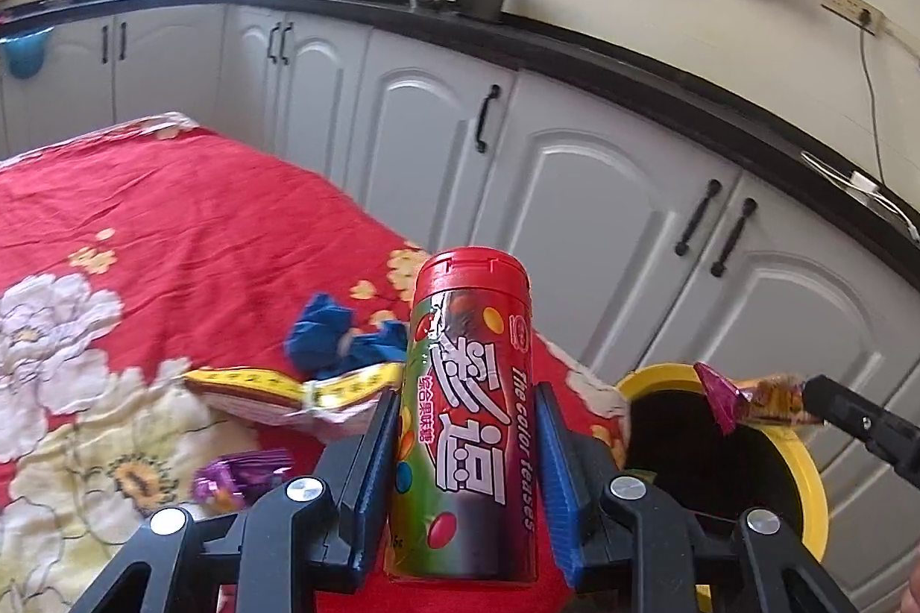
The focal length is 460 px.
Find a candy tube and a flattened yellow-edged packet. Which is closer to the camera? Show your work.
Candy tube: at (468, 417), depth ≈ 9.9 cm
Flattened yellow-edged packet: at (288, 398), depth ≈ 21.0 cm
Comparison: 9.9 < 21.0
Answer: candy tube
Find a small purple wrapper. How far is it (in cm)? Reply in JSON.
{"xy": [240, 477], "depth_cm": 17.5}
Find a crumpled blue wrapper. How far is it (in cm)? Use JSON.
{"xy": [341, 338], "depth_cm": 26.3}
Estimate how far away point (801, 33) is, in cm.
73.0
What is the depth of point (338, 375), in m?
0.251
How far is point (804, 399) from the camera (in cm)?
17.7
